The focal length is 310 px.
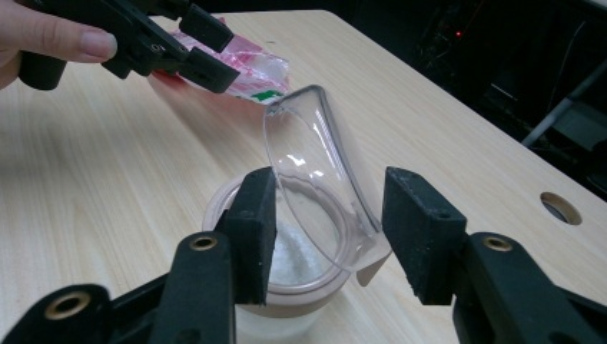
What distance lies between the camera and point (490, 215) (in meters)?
0.336

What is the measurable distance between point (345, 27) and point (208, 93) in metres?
0.368

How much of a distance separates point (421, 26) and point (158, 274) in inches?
62.84

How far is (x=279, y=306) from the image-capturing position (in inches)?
5.21

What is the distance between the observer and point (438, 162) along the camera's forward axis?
0.379 metres

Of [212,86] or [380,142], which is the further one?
[380,142]

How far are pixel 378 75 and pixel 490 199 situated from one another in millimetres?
256

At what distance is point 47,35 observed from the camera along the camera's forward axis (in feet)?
0.544

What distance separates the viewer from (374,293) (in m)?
0.243

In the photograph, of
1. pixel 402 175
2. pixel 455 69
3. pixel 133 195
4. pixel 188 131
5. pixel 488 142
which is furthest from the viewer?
pixel 455 69

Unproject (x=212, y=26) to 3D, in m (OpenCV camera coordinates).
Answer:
(-0.076, -0.124, 0.262)

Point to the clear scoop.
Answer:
[322, 178]

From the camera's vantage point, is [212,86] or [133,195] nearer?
[212,86]

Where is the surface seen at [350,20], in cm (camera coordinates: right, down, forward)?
(24.6, -78.1, 159.1)

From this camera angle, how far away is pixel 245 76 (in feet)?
1.110

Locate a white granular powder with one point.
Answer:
(294, 248)

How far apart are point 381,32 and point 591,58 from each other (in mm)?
907

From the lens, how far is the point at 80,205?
238mm

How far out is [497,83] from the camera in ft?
6.178
